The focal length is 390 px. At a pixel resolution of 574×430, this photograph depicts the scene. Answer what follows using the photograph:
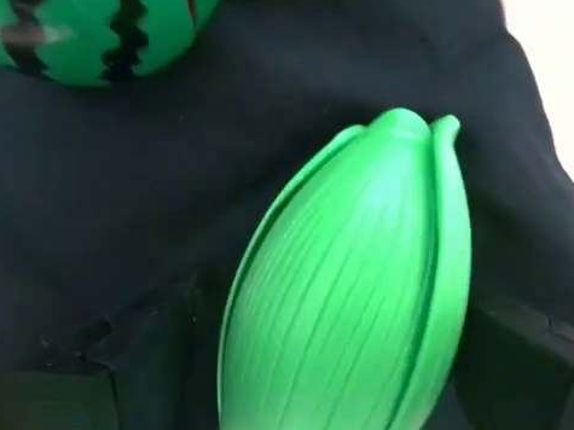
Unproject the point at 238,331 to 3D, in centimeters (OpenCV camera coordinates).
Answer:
(-1.1, 2.7, 9.0)

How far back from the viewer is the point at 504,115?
0.107 m

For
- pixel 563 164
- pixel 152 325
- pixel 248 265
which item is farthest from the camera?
pixel 563 164

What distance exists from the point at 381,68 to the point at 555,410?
8.4cm

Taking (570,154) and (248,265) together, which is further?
(570,154)

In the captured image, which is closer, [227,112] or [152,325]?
[152,325]

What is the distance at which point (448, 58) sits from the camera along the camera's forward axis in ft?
0.348

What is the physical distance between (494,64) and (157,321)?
0.107m

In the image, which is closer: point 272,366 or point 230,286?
point 272,366

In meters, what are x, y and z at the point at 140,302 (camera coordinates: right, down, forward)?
(-0.031, 0.018, 0.082)

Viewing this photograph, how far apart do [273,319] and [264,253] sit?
0.016 metres

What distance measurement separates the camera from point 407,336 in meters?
0.082

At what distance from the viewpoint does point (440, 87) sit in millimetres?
107

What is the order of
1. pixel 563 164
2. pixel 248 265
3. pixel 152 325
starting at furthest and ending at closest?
pixel 563 164 > pixel 248 265 > pixel 152 325

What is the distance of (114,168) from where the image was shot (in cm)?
10.1

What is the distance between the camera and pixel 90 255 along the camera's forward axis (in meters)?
0.102

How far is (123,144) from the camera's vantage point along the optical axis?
0.331 feet

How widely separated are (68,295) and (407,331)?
3.35 inches

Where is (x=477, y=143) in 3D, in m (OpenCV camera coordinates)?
(0.052, -0.020, 0.108)

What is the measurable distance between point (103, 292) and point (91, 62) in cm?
5.9

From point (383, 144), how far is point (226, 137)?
0.040 metres

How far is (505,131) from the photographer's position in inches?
4.23

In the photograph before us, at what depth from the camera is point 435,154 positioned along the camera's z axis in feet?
0.304
